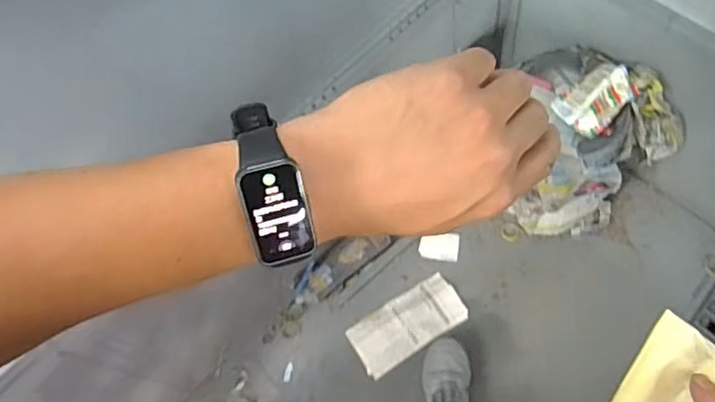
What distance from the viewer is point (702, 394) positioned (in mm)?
397

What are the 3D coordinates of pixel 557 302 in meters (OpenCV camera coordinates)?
(0.504, 0.251, 1.429)

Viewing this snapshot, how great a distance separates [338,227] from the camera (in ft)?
0.884

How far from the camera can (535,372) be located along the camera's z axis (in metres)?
1.397

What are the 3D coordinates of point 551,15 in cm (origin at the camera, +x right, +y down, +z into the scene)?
(45.1, -42.9, 129.6)

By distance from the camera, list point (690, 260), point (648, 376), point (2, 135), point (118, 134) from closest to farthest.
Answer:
point (648, 376), point (2, 135), point (118, 134), point (690, 260)

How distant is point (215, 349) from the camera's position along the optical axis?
144.5 cm

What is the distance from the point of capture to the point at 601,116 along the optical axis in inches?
44.97

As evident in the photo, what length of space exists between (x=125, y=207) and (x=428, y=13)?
0.983 metres

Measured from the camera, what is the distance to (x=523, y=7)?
1.347 m

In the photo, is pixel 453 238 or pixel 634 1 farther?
pixel 453 238

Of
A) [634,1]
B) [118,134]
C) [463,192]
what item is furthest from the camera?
[634,1]

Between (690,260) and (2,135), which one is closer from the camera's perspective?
(2,135)

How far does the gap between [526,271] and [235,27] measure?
3.144ft

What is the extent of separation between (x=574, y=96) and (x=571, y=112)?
0.108 ft

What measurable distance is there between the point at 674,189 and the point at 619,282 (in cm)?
29.0

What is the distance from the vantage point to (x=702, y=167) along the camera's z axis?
4.305ft

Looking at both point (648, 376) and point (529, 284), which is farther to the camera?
point (529, 284)

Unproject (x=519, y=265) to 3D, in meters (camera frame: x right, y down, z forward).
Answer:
(0.414, 0.162, 1.454)

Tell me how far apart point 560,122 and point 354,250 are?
0.581 meters

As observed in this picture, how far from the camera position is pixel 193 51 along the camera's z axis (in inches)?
30.48

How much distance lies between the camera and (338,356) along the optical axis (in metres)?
1.421

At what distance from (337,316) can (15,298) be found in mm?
1232
